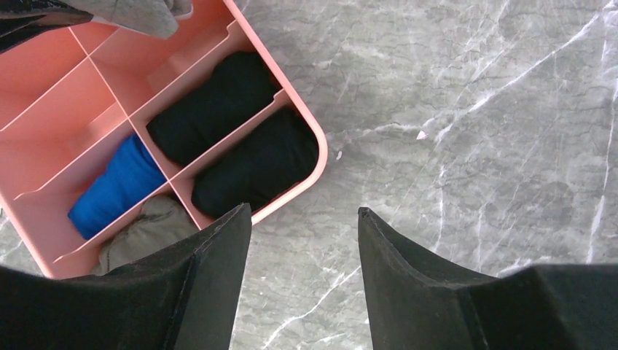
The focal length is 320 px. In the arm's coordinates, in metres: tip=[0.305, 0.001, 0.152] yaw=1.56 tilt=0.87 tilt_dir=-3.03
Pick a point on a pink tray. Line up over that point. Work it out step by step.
Pink tray: pixel (65, 131)
Going straight down, the gripper lands at: (332, 191)
Gap right in the picture ≈ -0.264 m
Gap up in the picture ≈ 0.058 m
Picture right, in the arm's axes = (cos(yaw), sin(yaw)) = (cos(1.56), sin(1.56)) = (0.011, 1.000)
Picture up, in the arm's axes = (-sin(yaw), cos(yaw)) = (-1.000, 0.011)
Move = gap right · picture right + gap up · picture up = -0.264 · (0.011, 1.000) + 0.058 · (-1.000, 0.011) = (-0.061, -0.263) m
Goal = tip + move = (0.305, 0.001) + (-0.061, -0.263) = (0.244, -0.262) m
Distance to move = √((-0.061)² + (-0.263)²) = 0.270 m
Already lined up (within 0.02 m)? 0.270 ≥ 0.02, so no
